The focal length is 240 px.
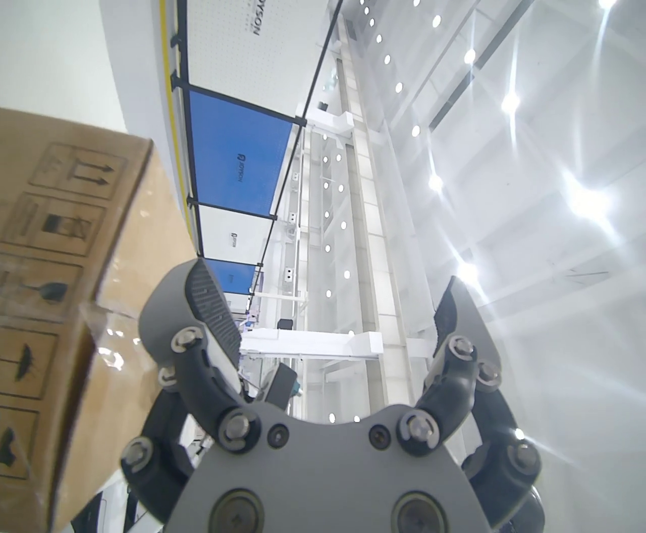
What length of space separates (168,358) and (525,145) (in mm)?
4946

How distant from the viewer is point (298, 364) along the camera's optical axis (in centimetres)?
683.1

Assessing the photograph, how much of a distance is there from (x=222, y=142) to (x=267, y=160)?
1.574ft

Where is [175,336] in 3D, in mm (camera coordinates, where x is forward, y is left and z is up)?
(80, 52, -24)

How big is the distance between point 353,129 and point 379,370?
6.398 meters

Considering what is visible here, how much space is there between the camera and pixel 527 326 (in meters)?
3.408

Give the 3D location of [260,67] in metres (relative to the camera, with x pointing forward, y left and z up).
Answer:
(1.875, 0.563, 1.612)

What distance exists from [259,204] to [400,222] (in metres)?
3.742

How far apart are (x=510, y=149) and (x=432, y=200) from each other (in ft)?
5.402

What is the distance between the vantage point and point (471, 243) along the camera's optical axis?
4.300 meters

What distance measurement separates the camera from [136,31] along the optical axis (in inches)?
48.15

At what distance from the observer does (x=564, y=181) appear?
3.046m

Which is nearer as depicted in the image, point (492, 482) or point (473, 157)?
point (492, 482)

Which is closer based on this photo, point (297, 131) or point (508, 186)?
point (297, 131)

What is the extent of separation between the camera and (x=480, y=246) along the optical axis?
4160 millimetres

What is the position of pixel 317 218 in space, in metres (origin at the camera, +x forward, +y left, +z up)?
(8.099, 0.379, 1.613)

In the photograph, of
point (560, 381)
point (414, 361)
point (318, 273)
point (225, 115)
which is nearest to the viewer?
point (225, 115)

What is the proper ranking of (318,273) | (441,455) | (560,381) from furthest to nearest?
(318,273), (560,381), (441,455)

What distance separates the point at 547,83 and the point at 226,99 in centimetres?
435.4

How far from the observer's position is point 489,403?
0.072m

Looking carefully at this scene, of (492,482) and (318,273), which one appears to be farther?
(318,273)

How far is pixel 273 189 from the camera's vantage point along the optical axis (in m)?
2.952

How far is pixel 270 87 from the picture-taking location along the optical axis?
78.82 inches
